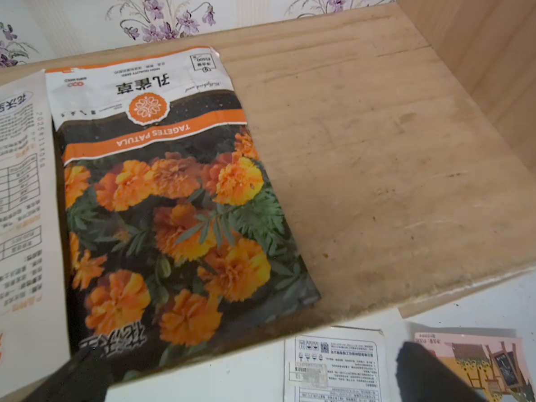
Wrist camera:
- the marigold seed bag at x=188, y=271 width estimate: 101 millimeters
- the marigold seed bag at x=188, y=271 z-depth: 136 millimeters
